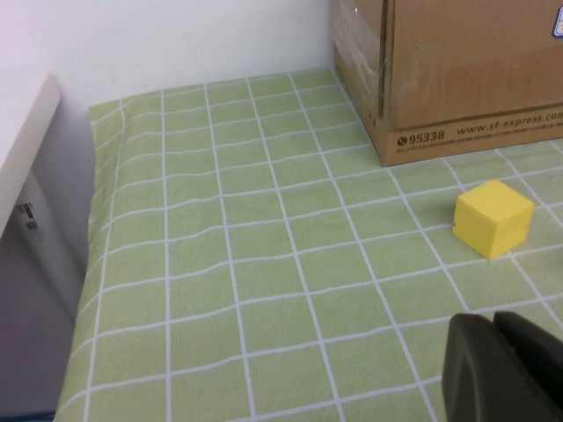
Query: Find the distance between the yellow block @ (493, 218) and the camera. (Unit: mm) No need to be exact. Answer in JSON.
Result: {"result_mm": 358}
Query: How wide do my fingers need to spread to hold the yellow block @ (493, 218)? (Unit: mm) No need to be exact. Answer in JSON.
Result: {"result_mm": 57}
